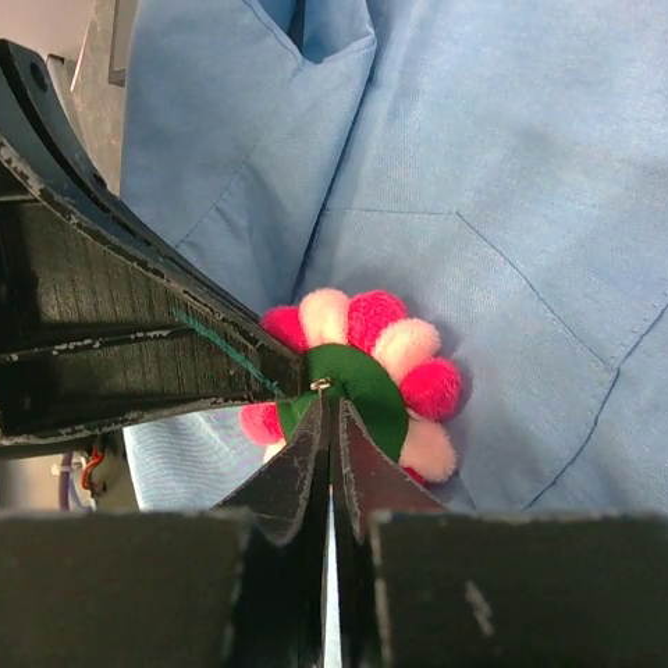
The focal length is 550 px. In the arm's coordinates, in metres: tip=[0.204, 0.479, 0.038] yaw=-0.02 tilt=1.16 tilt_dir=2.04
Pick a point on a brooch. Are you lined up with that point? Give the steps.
Brooch: pixel (384, 334)
Spot straight below the gripper: (381, 406)
Error right in the image ~ 0.014 m
Error up in the image ~ 0.020 m
Image right, in the arm's axes = (cos(yaw), sin(yaw)) = (cos(-0.02), sin(-0.02)) = (1.000, -0.020)
Image up, in the arm's axes = (-sin(yaw), cos(yaw)) = (0.020, 1.000)
Move = error right * image right + error up * image up = 0.014 * (1.000, -0.020) + 0.020 * (0.020, 1.000) = (0.014, 0.020) m
Target = tip + move = (0.204, 0.479) + (0.014, 0.020) = (0.218, 0.499) m
Distance to move = sqrt(0.014**2 + 0.020**2) = 0.024 m
Lined up (within 0.02 m)? 0.024 >= 0.02, so no
